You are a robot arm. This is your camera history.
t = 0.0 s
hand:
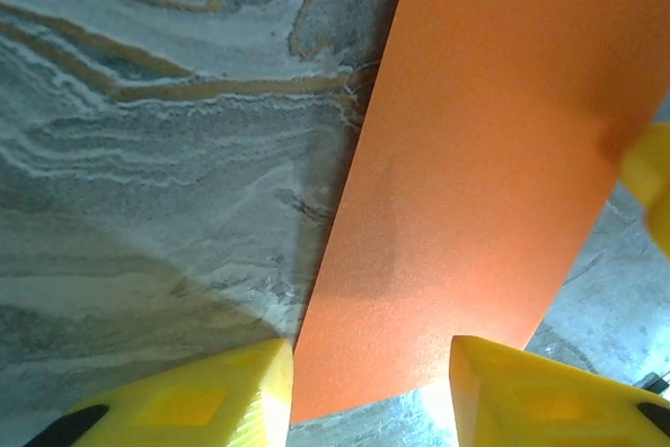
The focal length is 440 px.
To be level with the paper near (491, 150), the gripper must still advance 22 mm.
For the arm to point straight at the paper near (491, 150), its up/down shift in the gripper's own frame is 39 mm up.
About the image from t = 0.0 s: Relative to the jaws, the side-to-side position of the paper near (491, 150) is 26 mm to the right.
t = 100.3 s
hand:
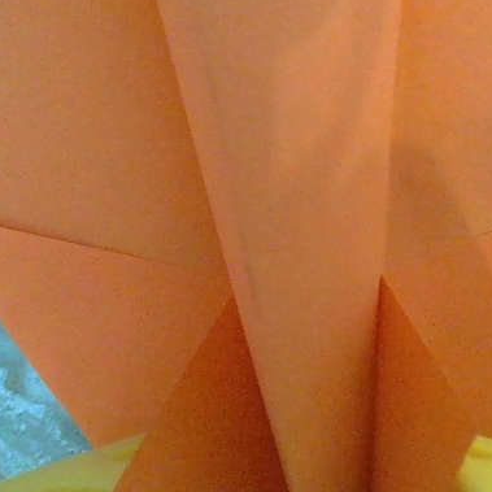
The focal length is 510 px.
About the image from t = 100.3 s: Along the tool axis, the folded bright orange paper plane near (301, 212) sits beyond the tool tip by 5 mm.
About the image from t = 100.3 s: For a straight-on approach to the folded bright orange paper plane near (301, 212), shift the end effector 0 mm to the left and 45 mm up.
